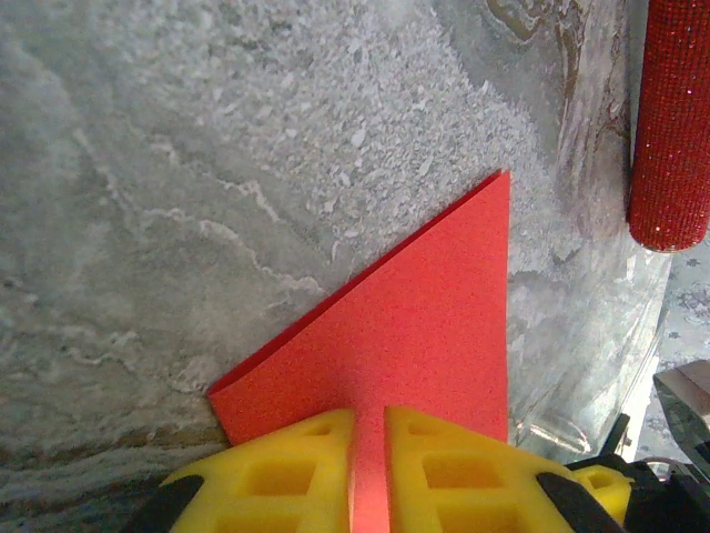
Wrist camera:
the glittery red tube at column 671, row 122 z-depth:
19.8 centimetres
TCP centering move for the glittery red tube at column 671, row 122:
right: 14.1 centimetres, then up: 4.6 centimetres
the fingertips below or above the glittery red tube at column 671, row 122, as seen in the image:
below
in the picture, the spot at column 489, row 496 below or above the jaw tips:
below
